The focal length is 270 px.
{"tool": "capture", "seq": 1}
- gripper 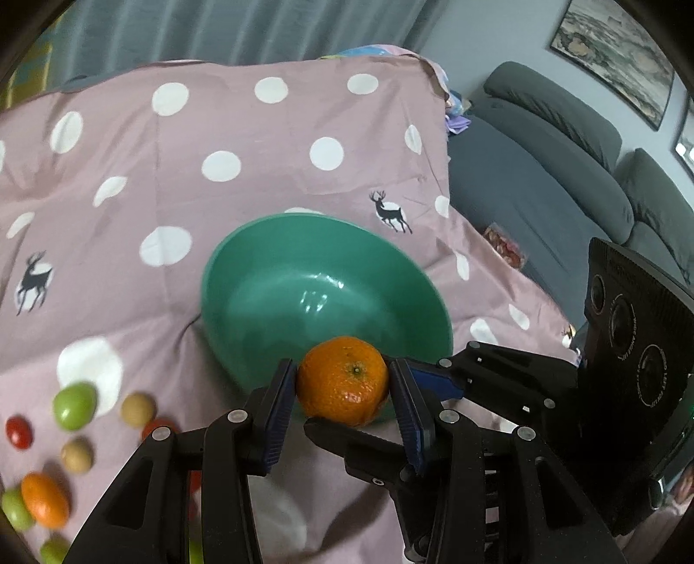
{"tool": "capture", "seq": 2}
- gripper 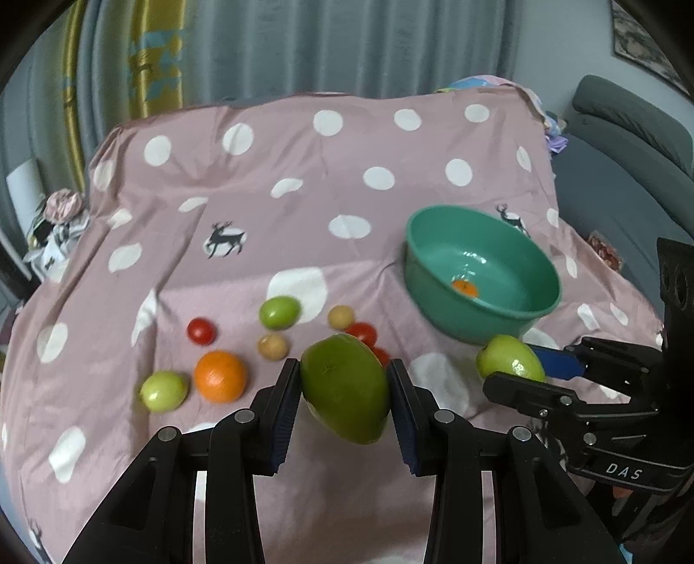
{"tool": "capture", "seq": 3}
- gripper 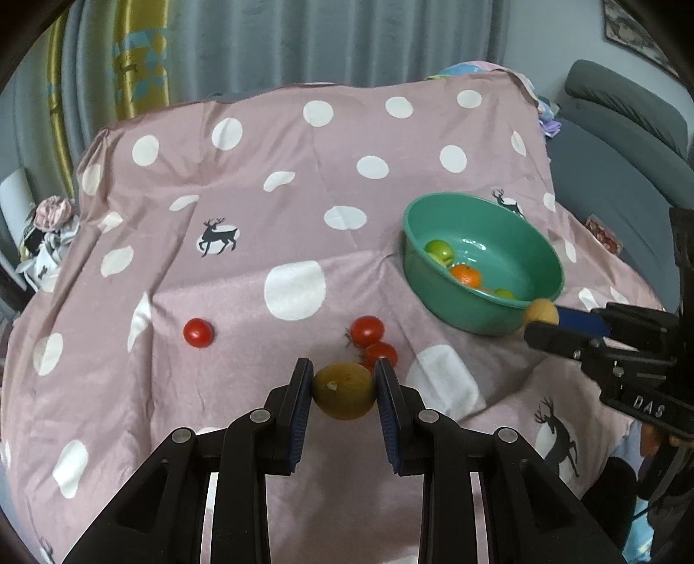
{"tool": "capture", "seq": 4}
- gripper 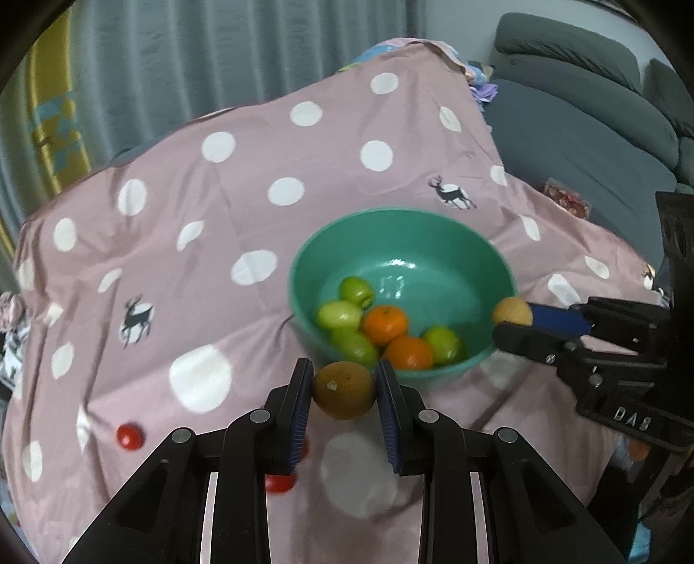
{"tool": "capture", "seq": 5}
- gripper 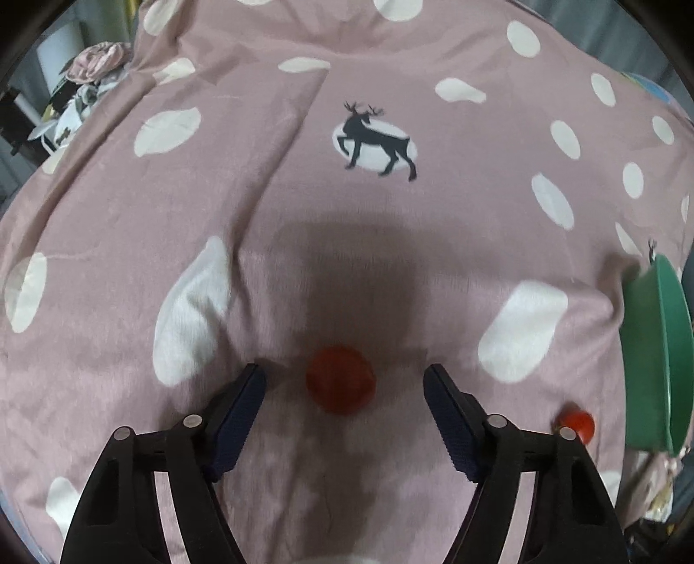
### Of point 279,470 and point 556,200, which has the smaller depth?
Pretty sure it's point 279,470.

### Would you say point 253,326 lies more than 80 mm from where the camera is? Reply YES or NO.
YES

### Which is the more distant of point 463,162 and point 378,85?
Looks like point 378,85.

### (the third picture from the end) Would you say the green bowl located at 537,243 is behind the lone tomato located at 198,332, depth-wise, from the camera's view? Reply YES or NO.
YES

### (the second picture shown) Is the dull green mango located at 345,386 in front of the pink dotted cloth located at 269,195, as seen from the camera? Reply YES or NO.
YES

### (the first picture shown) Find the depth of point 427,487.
That's 68 mm.

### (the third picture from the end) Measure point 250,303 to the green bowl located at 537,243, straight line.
About 367 mm, straight-line.

